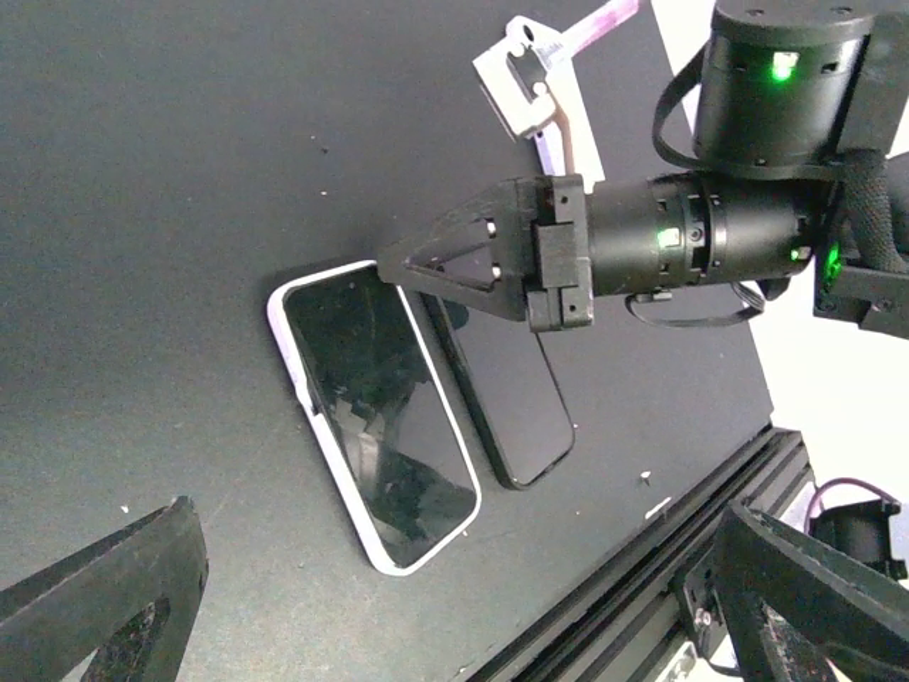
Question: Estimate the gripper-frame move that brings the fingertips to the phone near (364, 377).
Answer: Left by 1.9 inches, down by 2.5 inches, forward by 6.7 inches

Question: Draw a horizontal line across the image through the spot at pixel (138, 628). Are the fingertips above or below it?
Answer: Above

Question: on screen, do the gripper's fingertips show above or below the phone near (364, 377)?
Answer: Below

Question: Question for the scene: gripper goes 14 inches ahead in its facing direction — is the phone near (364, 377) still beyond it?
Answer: No

